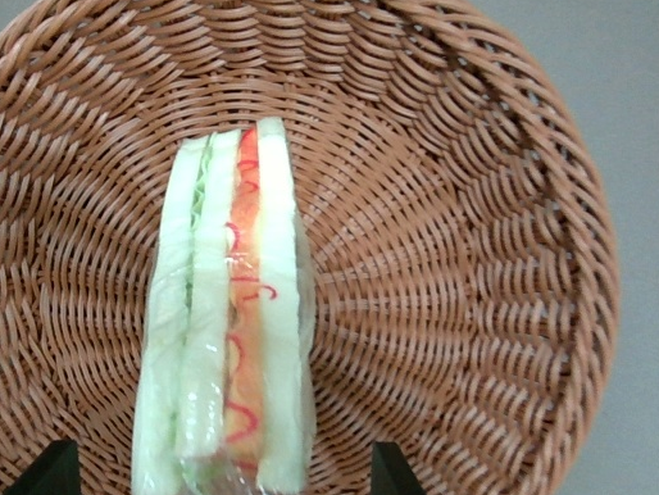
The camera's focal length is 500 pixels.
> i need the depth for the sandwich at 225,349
0.147 m
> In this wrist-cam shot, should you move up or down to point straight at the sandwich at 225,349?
Up
